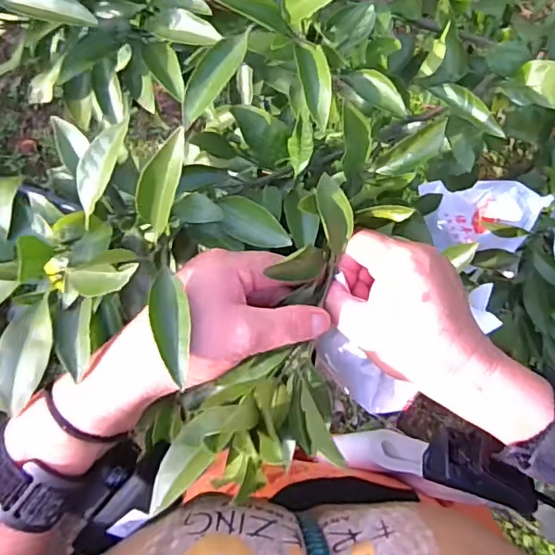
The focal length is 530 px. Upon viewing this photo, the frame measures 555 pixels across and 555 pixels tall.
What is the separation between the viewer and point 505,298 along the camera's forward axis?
2.126ft

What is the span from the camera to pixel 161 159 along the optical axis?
23.5cm

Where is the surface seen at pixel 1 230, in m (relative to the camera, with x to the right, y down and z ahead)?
(-0.146, -0.029, 0.305)

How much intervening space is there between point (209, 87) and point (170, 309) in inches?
5.40

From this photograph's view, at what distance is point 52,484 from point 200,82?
231 mm

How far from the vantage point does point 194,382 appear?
286 millimetres

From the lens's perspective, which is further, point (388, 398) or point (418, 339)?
point (388, 398)

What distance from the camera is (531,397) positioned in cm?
29.3

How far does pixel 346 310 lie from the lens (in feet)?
1.069

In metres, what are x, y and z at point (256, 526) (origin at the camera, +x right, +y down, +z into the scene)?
(-0.008, 0.130, 0.311)

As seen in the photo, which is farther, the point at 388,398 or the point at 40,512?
the point at 388,398

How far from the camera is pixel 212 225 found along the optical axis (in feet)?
1.122

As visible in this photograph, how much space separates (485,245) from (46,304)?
22.54 inches

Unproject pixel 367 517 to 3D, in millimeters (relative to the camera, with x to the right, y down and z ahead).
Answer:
(55, 136, 328)

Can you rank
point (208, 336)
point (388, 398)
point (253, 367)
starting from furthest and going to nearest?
point (388, 398) → point (253, 367) → point (208, 336)

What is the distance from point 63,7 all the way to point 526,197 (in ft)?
1.953

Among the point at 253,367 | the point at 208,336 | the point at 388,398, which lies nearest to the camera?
the point at 208,336

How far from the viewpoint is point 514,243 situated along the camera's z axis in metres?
0.696

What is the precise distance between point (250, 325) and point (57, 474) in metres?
0.119

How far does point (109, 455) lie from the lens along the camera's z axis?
0.325 metres

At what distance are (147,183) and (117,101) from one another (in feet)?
0.548

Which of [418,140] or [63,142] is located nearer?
[63,142]

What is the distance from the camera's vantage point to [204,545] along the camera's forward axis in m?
0.296
